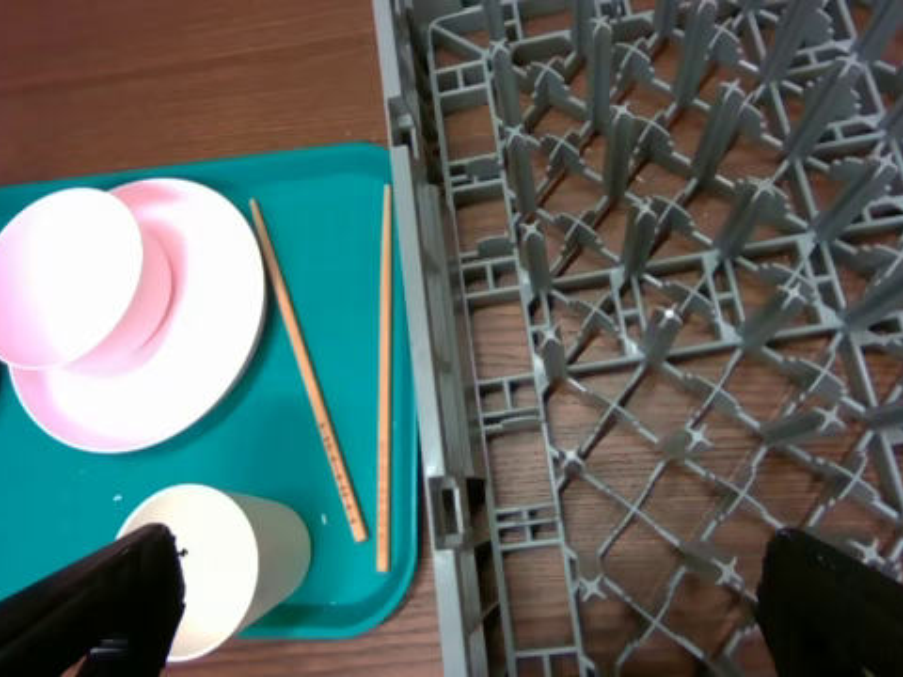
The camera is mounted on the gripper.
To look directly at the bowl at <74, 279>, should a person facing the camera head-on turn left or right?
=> right
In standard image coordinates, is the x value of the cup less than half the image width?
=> yes
